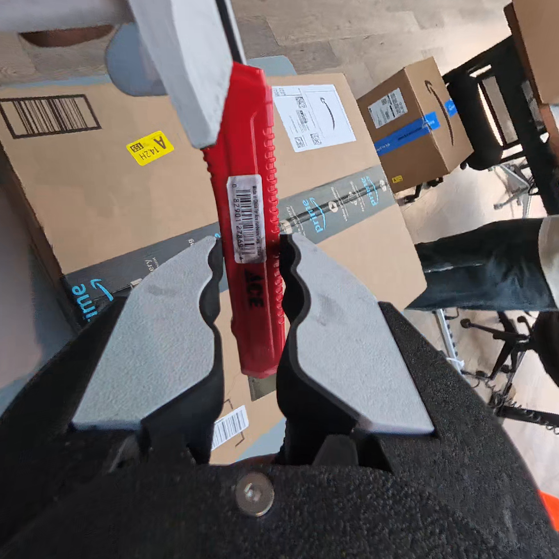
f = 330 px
Compute the depth of pixel column 387, row 74 in camera coordinates. Report lengths in meters. Number only.
Answer: 2.35
Relative to the camera, is pixel column 325, row 0 farther off than pixel column 448, row 55? True or false?
Answer: false
depth of pixel column 557, row 73
Report lengths in meters. Number only.
Answer: 1.21
